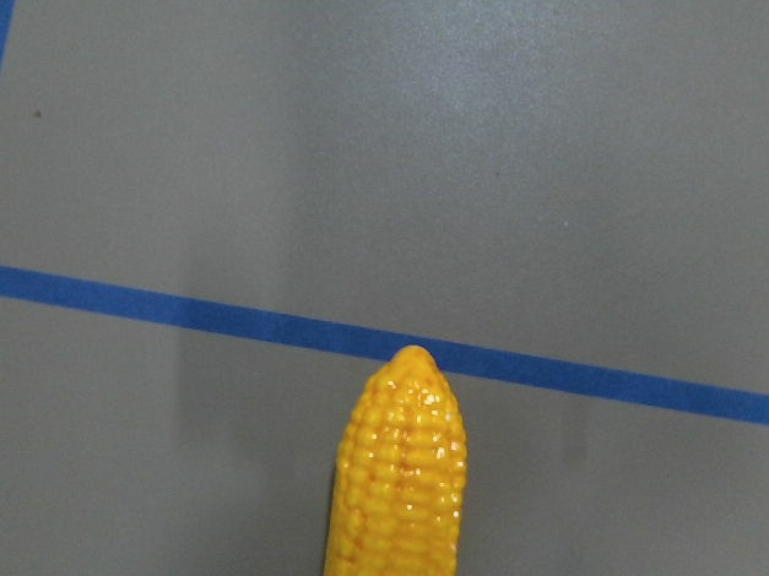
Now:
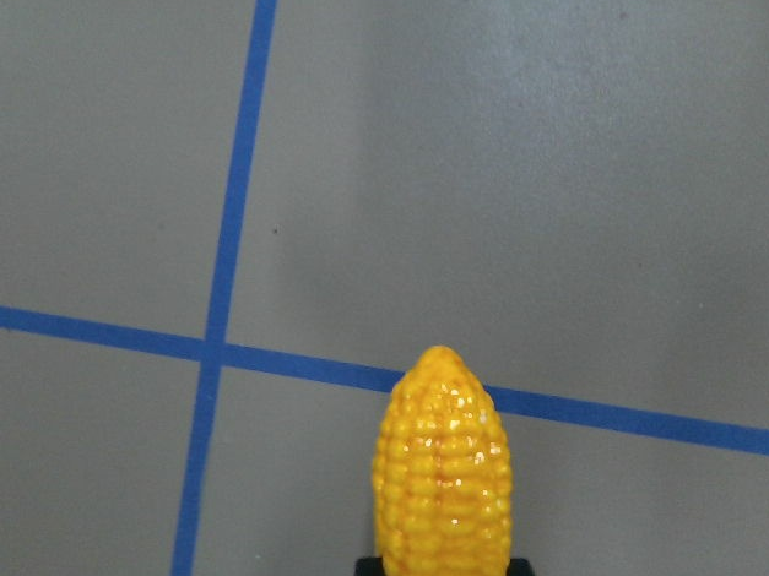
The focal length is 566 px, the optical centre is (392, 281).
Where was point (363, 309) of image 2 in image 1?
[153, 219]
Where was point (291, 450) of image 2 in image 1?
[52, 402]
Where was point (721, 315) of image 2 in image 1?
[588, 237]
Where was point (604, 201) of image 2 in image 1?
[458, 94]
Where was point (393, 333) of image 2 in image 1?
[191, 252]
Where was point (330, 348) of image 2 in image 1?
[108, 269]
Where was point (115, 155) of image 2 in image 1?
out of view
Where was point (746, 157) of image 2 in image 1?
[623, 50]
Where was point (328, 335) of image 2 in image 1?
[105, 252]
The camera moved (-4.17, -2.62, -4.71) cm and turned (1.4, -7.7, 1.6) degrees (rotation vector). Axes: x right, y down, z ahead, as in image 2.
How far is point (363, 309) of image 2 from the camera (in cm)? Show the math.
In image 1: (153, 219)
Lens distortion: small
Corrected for the turn = (153, 219) rotated by (-1.4, 7.7, -1.6) degrees = (237, 241)
Disparity in x = 237 - 363 = -126 px
Pixels from centre = 237 - 392 = -155 px
Depth = (focal length * move right - pixels from centre * move ahead) / disparity = (566 * (-4.17) - (-155) * (-4.71)) / (-126) = (-2360.22 - 730.05) / (-126) = -3090.27 / (-126) = 24.5 cm
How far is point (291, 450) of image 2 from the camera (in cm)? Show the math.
In image 1: (52, 402)
Lens distortion: small
Corrected for the turn = (52, 402) rotated by (-1.4, 7.7, -1.6) degrees = (150, 416)
Disparity in x = 150 - 291 = -141 px
Pixels from centre = 150 - 392 = -242 px
Depth = (focal length * move right - pixels from centre * move ahead) / disparity = (566 * (-4.17) - (-242) * (-4.71)) / (-141) = (-2360.22 - 1139.82) / (-141) = -3500.04 / (-141) = 24.8 cm
